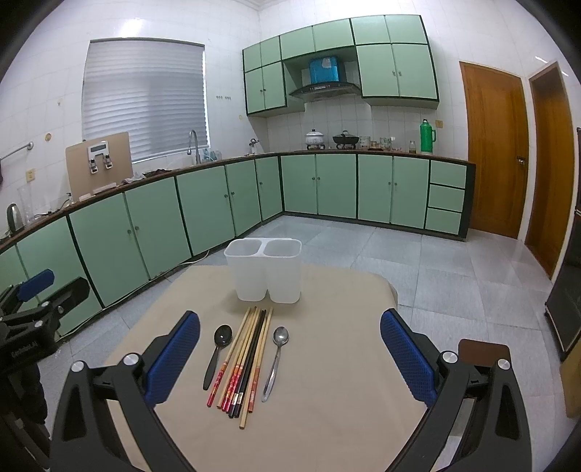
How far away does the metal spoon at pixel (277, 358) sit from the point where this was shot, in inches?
Approx. 13.4 inches
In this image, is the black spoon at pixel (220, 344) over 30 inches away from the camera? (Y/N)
N
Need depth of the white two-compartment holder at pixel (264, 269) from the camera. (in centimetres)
Approx. 43.9 centimetres
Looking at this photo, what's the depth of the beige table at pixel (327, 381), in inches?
Approx. 11.3 inches
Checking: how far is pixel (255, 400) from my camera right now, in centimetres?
Approx. 26.5 centimetres
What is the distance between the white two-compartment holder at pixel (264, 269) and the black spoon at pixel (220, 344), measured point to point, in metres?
Approx. 0.169 metres
